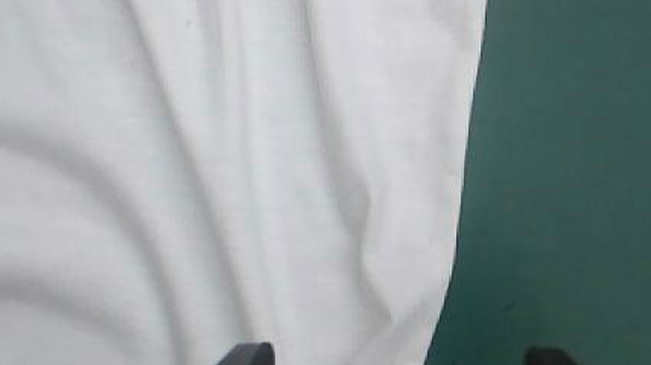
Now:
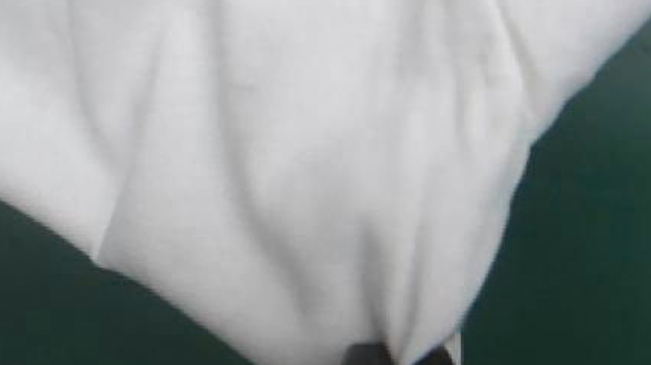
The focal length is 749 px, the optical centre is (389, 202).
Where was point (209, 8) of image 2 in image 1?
[291, 294]
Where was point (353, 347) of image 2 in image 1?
on the gripper
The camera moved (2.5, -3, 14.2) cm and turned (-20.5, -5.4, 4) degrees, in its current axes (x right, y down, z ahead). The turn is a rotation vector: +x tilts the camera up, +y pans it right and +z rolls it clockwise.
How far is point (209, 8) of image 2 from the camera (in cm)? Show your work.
In image 1: (291, 294)
Lens distortion: small
Without the rotation = (291, 294) rotated by (20.5, 5.4, -4) degrees = (359, 27)
Parallax in x = 359 - 209 = 150 px
Pixels from centre = 359 - 389 = -30 px
Depth = (focal length * move right - pixels from centre * move ahead) / parallax = (749 * 2.5 - (-30) * 14.2) / 150 = (1872.5 - (-426)) / 150 = 2298.5 / 150 = 15.3 cm
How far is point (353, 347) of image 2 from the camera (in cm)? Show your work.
In image 1: it moves with the camera, so can't triangulate
Depth ~ 11.6 cm
